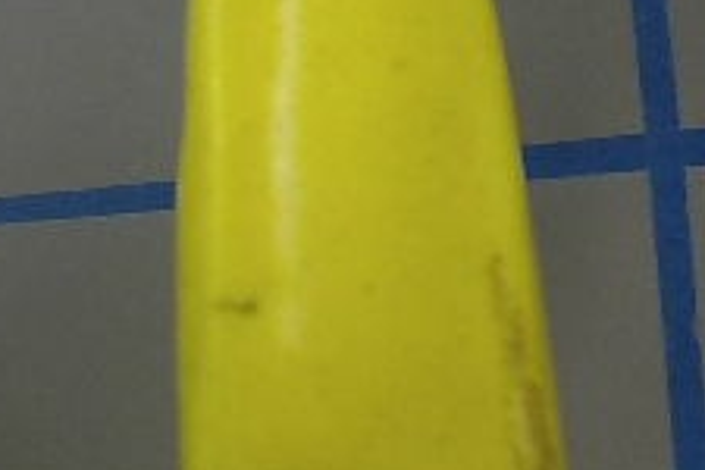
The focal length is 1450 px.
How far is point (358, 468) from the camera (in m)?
0.14
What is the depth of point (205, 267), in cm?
15.9
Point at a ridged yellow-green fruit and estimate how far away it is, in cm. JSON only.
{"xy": [371, 446], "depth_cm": 14.4}
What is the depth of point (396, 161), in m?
0.15
